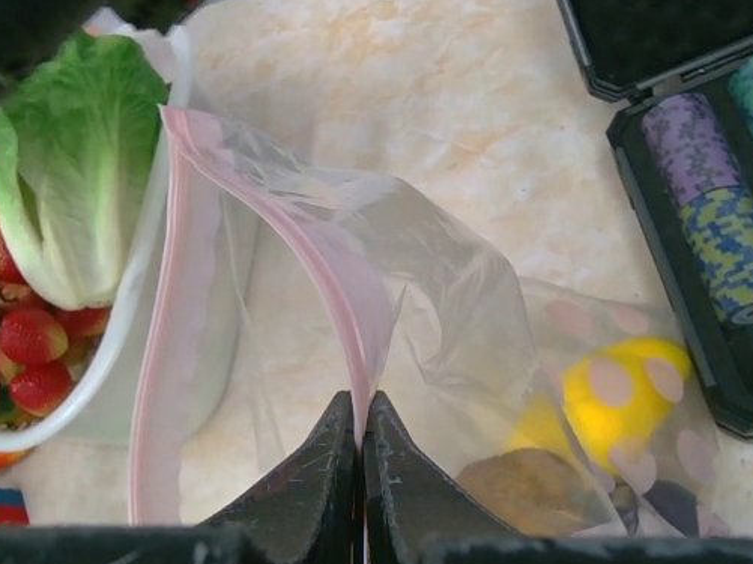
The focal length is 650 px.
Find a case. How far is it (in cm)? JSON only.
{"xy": [672, 12], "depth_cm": 39.8}
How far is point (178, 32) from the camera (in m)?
0.481
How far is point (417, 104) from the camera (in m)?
0.551
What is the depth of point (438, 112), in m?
0.537
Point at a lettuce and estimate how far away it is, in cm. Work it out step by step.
Position in the image: (75, 125)
Edges: (34, 289), (94, 37)
Size in the image = √((94 − 34)² + (289 − 37)²) = 259 px
Actual size ≈ 16.9 cm
Depth = focal length × actual size ÷ size in the image = 650 × 16.9 ÷ 259 = 42.4 cm
